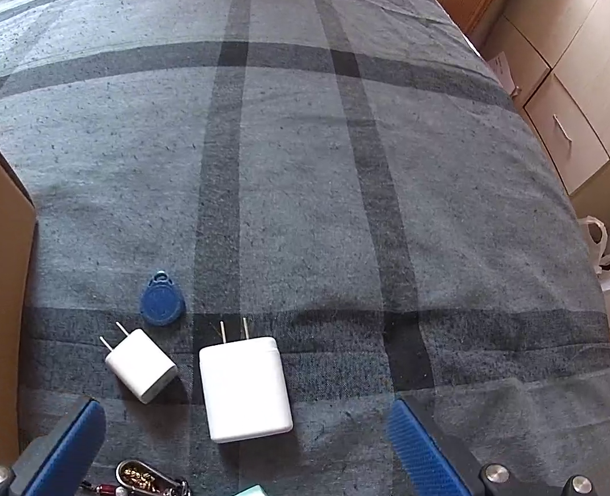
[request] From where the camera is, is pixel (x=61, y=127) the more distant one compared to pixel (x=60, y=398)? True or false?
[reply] True
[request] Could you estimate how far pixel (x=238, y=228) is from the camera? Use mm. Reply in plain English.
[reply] I'd say 222 millimetres.
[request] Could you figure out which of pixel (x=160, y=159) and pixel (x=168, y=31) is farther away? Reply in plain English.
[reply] Pixel (x=168, y=31) is deeper.
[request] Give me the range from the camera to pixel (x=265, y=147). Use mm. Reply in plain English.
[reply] Depth: 258 millimetres.
